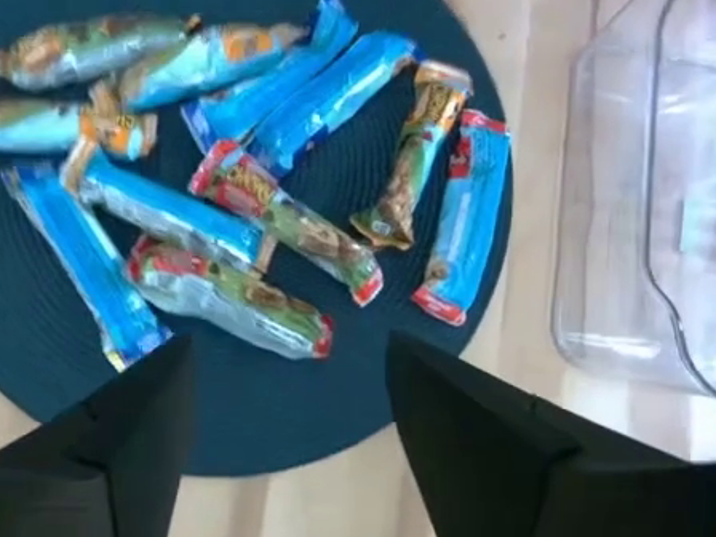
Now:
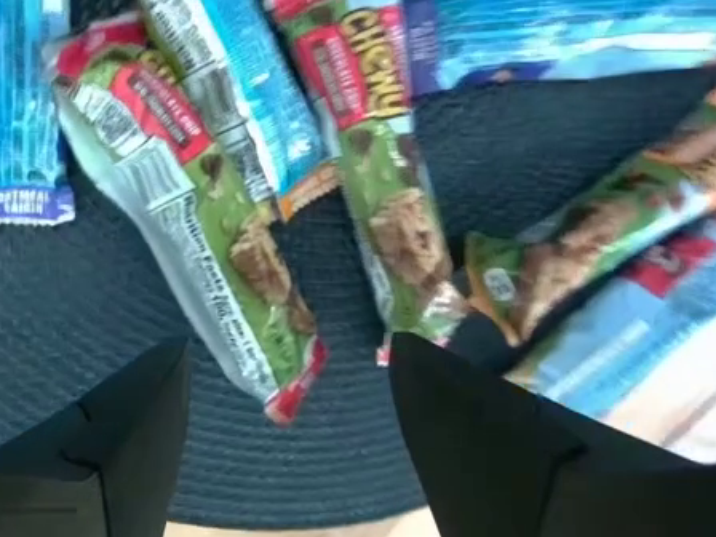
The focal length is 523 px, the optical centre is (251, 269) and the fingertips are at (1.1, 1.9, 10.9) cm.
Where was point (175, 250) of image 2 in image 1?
[223, 315]
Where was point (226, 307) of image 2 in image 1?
[262, 323]
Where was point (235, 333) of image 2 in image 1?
[275, 331]
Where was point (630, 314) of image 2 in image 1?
[458, 194]
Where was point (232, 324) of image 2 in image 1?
[271, 328]
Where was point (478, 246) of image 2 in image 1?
[359, 219]
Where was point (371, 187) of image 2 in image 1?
[287, 230]
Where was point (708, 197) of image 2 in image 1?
[441, 123]
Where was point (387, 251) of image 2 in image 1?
[314, 250]
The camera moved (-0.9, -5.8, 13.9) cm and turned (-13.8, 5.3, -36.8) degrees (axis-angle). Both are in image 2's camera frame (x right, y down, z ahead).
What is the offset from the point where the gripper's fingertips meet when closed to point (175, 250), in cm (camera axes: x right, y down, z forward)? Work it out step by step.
Same point in image 1: (223, 315)
Lens distortion: small
Without the rotation = (223, 315) rotated by (13.8, -5.3, 36.8) degrees = (194, 155)
Shift in y = 155 - 250 = -95 px
Pixels from centre = 155 - 269 = -114 px
Depth = (focal length * move down - pixels from centre * move ahead) / shift = (523 * (-5.8) - (-114) * 13.9) / (-95) = (-3033.4 - (-1584.6)) / (-95) = -1448.8 / (-95) = 15.3 cm
Right of the camera = (x - centre x) * depth / focal length = (175 - 251) * 15.3 / 523 = -2.2 cm
Down from the camera = (y - centre y) * depth / focal length = (250 - 269) * 15.3 / 523 = -0.6 cm
Offset = (right, down, depth) - fingertips = (-2.2, -0.6, 15.3) - (1.1, 1.9, 10.9) = (-3.3, -2.5, 4.4) cm
Between the fingers? no
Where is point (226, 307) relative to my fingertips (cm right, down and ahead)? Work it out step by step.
Same point in image 1: (262, 323)
Lens distortion: small
Without the rotation = (262, 323) rotated by (13.8, -5.3, 36.8) degrees = (221, 185)
Shift in y = 185 - 307 = -122 px
Pixels from centre = 185 - 269 = -84 px
Depth = (focal length * move down - pixels from centre * move ahead) / shift = (523 * (-5.8) - (-84) * 13.9) / (-122) = (-3033.4 - (-1167.6)) / (-122) = -1865.8 / (-122) = 15.3 cm
Right of the camera = (x - centre x) * depth / focal length = (226 - 251) * 15.3 / 523 = -0.7 cm
Down from the camera = (y - centre y) * depth / focal length = (307 - 269) * 15.3 / 523 = 1.1 cm
Offset = (right, down, depth) - fingertips = (-0.7, 1.1, 15.3) - (1.1, 1.9, 10.9) = (-1.8, -0.8, 4.4) cm
Between the fingers? no
